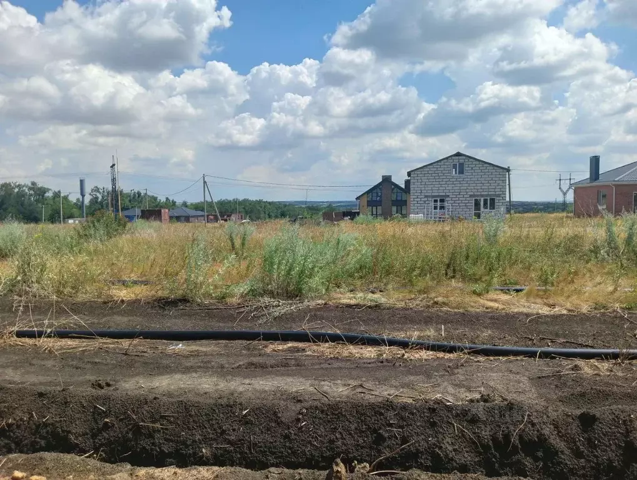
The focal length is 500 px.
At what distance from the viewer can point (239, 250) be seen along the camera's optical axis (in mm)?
11641

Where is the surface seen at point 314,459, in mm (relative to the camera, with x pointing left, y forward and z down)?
(29, 3826, 1691)

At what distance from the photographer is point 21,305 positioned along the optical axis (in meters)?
7.37

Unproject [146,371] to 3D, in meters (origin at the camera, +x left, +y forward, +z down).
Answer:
(1.72, 4.98, 1.32)

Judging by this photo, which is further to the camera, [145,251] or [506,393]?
[145,251]

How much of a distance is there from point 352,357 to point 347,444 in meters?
1.45

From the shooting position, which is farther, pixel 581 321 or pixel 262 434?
pixel 581 321

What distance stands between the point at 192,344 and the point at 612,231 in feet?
29.5

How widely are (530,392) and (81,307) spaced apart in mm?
6354

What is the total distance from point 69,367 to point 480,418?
4081 mm

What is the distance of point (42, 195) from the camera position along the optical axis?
7938 cm

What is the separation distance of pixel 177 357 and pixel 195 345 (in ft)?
1.53

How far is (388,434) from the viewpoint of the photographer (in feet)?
12.5

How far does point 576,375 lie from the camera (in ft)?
15.1

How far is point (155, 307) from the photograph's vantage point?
751 centimetres

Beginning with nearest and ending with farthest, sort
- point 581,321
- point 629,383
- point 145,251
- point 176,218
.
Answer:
point 629,383 → point 581,321 → point 145,251 → point 176,218

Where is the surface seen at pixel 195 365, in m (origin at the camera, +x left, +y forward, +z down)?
(1.26, 5.11, 1.29)

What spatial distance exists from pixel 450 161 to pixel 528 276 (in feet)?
91.0

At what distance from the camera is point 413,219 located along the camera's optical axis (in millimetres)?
18547

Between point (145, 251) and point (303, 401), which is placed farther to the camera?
point (145, 251)

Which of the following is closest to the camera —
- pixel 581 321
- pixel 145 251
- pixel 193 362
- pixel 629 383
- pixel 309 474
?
pixel 309 474

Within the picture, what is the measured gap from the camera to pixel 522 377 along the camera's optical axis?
458 centimetres

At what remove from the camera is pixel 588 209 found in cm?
3400
